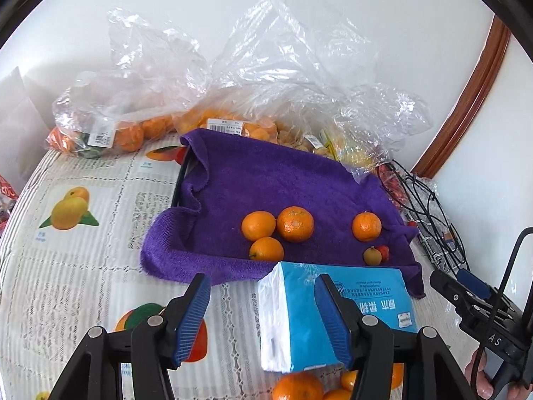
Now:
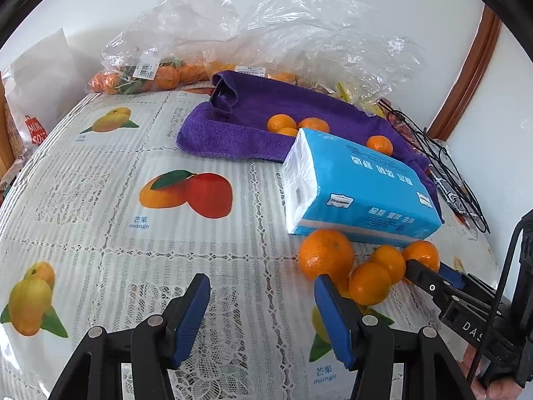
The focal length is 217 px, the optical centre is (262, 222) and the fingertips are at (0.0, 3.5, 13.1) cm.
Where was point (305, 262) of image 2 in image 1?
out of view
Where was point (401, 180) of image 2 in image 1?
[384, 308]
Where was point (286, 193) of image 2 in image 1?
[261, 325]
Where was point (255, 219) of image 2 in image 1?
[231, 359]
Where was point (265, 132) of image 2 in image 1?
[238, 260]
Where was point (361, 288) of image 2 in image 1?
out of view
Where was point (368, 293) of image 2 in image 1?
out of view
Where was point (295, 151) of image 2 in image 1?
[271, 286]
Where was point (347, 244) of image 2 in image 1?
[317, 388]
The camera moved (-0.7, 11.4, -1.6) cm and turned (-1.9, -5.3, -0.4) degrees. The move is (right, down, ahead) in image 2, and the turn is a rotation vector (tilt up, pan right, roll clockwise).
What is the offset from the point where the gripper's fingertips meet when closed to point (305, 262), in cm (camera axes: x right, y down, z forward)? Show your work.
Same point in image 1: out of view, so can't triangulate
Depth ≈ 14.8 cm
Right of the camera = (x - centre x) * depth / focal length = (305 - 262) * 14.8 / 217 = 2.9 cm
Down from the camera = (y - centre y) * depth / focal length = (262 - 222) * 14.8 / 217 = 2.7 cm
Offset = (right, down, depth) - fingertips = (2.9, 2.7, 14.8) - (0.0, 3.5, 13.1) = (2.9, -0.8, 1.7) cm
Between the fingers? no
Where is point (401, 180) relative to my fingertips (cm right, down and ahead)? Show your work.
Same point in image 1: (384, 308)
Lens distortion: too large to triangulate
Depth ≈ 17.3 cm
Right of the camera ≈ 13.3 cm
Down from the camera ≈ -4.1 cm
Offset = (right, down, depth) - fingertips = (13.3, -4.1, 17.3) - (0.0, 3.5, 13.1) = (13.3, -7.6, 4.2) cm
Between the fingers? no
